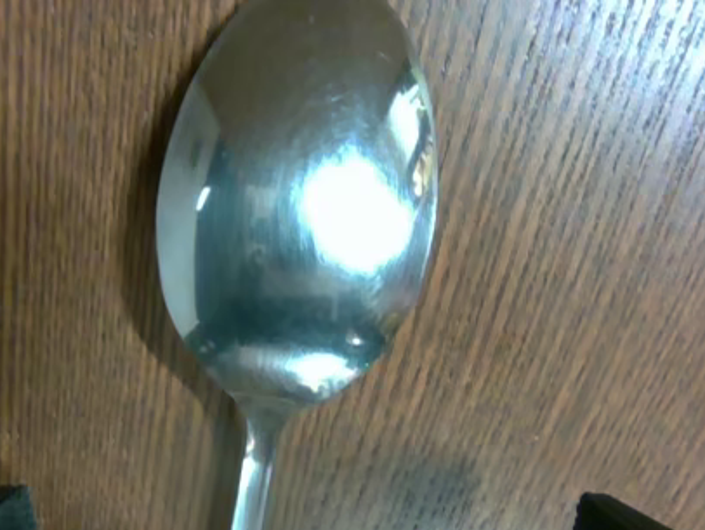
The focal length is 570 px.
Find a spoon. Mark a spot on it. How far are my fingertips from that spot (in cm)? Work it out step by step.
Where the fingertips would meet: at (297, 517), depth ≈ 9.5 cm
Spoon: at (297, 190), depth ≈ 8.3 cm
Forward = object depth - fingertip depth = 8.3 - 9.5 = -1.2 cm
Right of the fingertips ≈ 0.0 cm
Down from the fingertips ≈ -5.2 cm
Total distance = √(forward² + right² + down²) = √((-1.2)² + 0.0² + (-5.2)²) = 5.3 cm
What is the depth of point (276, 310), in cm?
8.7
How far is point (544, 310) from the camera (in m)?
0.103
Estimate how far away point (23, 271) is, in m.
0.096
